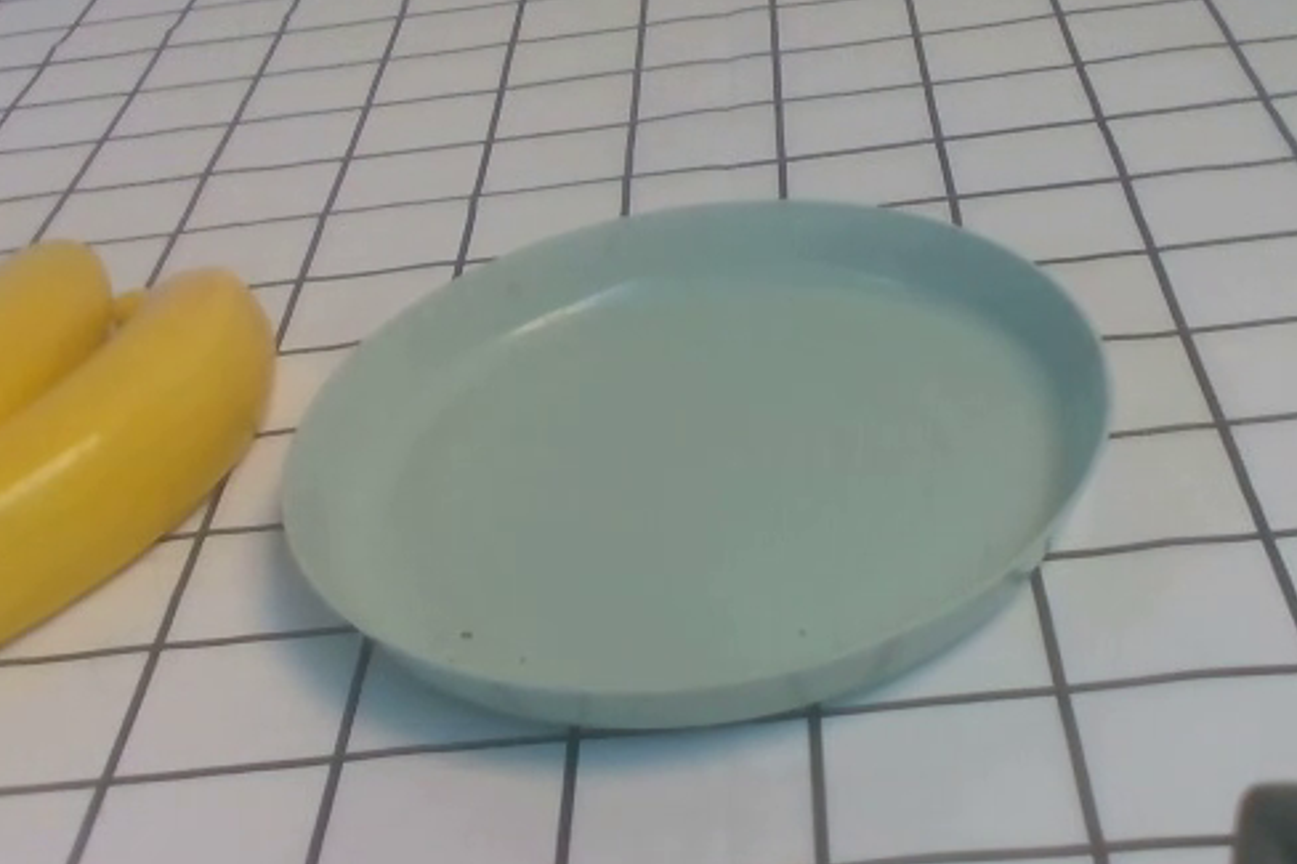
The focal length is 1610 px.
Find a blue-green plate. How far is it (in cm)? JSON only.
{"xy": [700, 455], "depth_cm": 39.9}
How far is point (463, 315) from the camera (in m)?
0.437
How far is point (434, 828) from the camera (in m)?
0.324
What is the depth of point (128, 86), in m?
0.641
